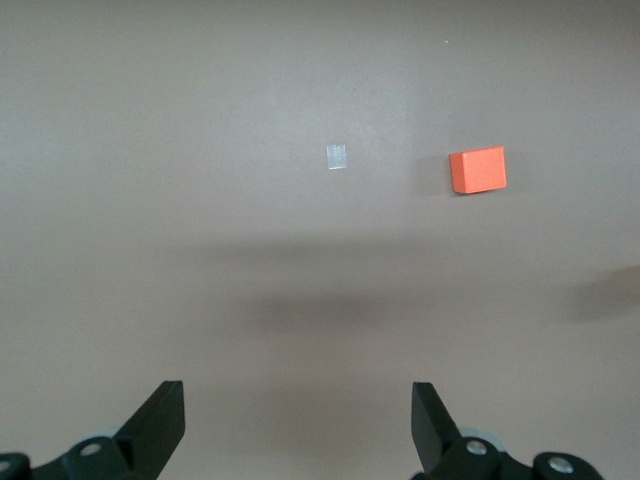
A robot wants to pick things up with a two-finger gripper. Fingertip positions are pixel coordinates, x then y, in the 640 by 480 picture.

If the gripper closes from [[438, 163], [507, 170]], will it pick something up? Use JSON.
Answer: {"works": true}

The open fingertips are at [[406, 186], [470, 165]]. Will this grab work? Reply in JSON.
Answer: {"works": false, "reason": "finger_hits_object"}

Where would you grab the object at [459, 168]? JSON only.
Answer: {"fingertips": [[472, 197], [474, 143]]}

